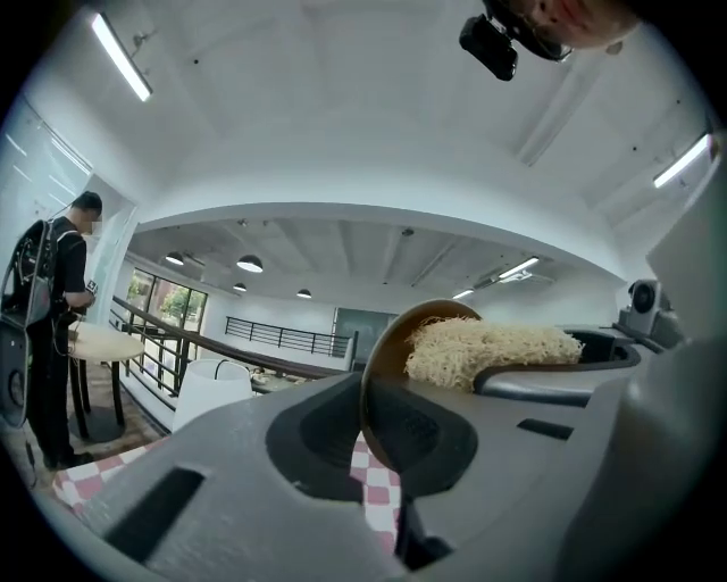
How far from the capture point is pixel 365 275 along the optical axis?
6.90 meters

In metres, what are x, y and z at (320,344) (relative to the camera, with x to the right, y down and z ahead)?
(-1.740, 2.295, 6.673)

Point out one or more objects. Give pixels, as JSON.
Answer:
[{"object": "bowl", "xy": [399, 342]}]

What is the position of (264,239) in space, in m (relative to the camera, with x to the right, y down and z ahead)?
(-2.969, -1.474, 4.601)

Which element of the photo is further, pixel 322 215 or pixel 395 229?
pixel 395 229

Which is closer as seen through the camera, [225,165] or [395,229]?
[225,165]

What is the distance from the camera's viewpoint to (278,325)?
6.59m

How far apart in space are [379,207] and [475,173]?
1.13 m

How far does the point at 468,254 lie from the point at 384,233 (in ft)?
7.92

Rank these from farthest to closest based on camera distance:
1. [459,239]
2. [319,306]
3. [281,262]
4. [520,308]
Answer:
[319,306], [281,262], [520,308], [459,239]

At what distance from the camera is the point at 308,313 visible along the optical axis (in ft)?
22.36

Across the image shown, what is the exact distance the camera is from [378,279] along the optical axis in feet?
22.93

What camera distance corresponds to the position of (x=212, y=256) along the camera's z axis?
4.70m

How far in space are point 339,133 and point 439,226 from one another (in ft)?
4.90

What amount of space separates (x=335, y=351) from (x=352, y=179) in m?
6.43

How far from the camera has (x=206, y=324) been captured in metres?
5.18

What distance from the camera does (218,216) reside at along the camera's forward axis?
1414 millimetres

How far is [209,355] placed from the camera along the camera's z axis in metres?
4.55
